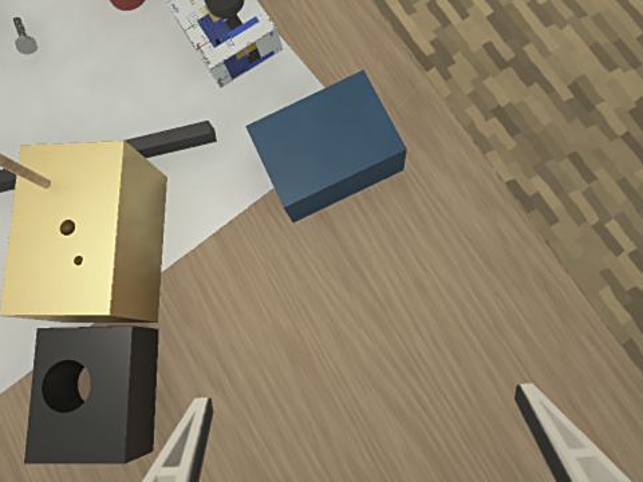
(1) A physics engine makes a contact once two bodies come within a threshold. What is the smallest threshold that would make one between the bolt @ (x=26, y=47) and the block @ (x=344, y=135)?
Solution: ~193 millimetres
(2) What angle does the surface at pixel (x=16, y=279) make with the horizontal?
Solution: ~0°
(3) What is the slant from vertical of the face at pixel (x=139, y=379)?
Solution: ~0°
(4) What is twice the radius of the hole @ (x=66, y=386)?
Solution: ~30 millimetres
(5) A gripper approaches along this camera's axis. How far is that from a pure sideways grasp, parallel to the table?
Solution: ~77°
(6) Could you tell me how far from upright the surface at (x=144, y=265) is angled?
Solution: ~0°
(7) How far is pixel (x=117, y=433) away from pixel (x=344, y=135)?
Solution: ~219 millimetres
